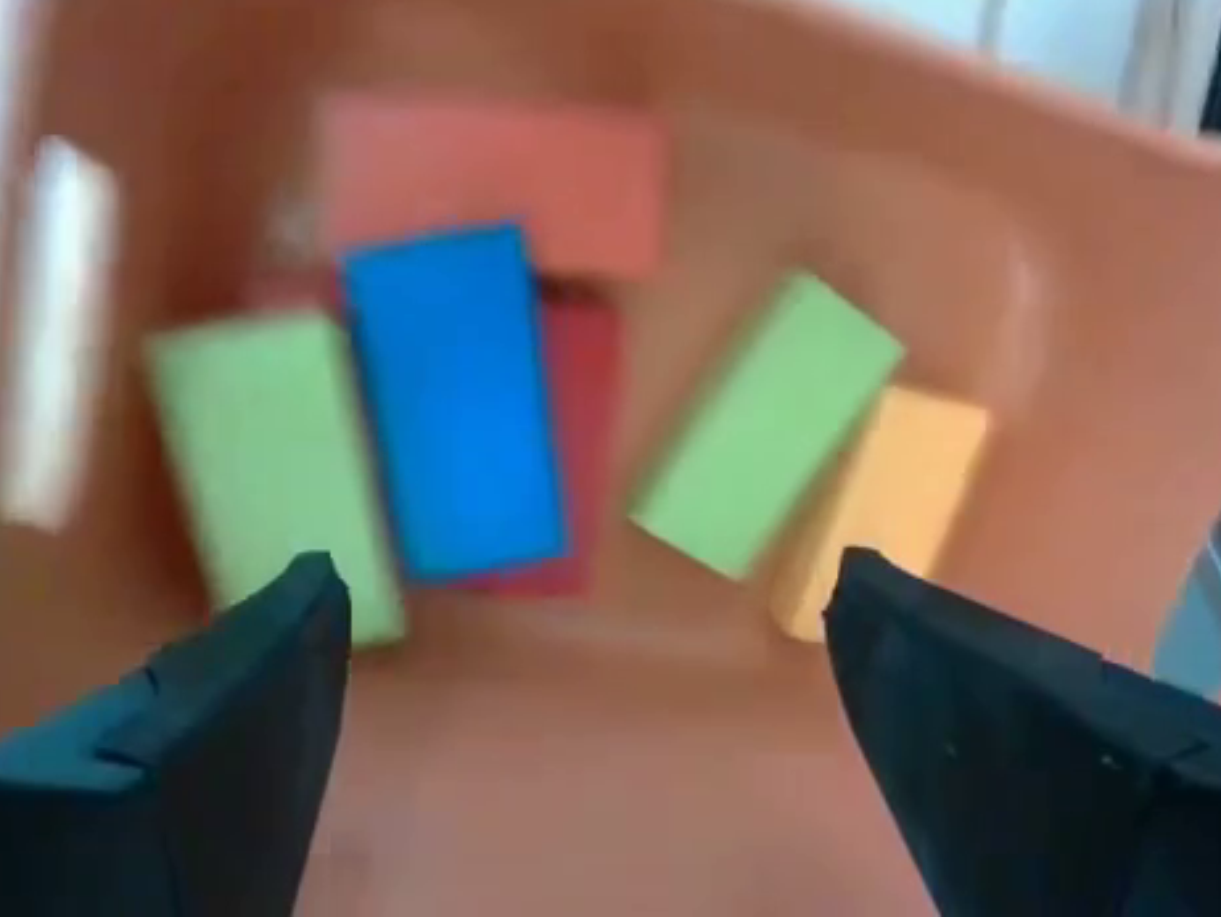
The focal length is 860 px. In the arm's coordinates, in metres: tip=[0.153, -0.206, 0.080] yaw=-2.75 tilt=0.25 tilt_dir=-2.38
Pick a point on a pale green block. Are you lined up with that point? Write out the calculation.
Pale green block: pixel (807, 371)
Going straight down, the gripper lands at: (511, 501)
Gap right in the image ≈ 0.060 m
Gap up in the image ≈ 0.019 m
Image right, in the arm's axes = (cos(yaw), sin(yaw)) = (cos(-2.75), sin(-2.75)) = (-0.924, -0.382)
Image up, in the arm's axes = (-sin(yaw), cos(yaw)) = (0.382, -0.924)
Move = gap right × image right + gap up × image up = 0.060 × (-0.924, -0.382) + 0.019 × (0.382, -0.924) = (-0.048, -0.040) m
New position = tip + move = (0.153, -0.206) + (-0.048, -0.040) = (0.105, -0.246) m
Distance to move = √((-0.048)² + (-0.040)²) = 0.062 m
Lined up (within 0.02 m)? 0.062 ≥ 0.02, so no
